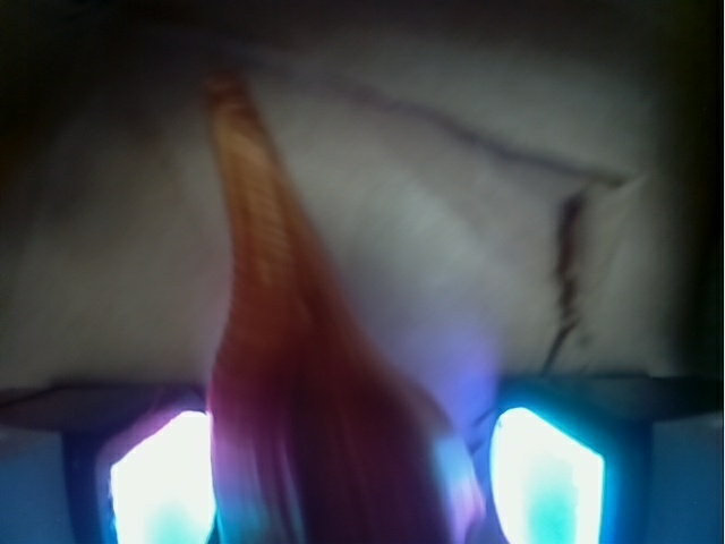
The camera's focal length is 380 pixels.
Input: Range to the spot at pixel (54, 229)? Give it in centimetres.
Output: 6.1 centimetres
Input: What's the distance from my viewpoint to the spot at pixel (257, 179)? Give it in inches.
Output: 2.5 inches
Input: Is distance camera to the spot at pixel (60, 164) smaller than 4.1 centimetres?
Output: no
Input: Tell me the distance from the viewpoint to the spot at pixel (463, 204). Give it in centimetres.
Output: 6.5 centimetres
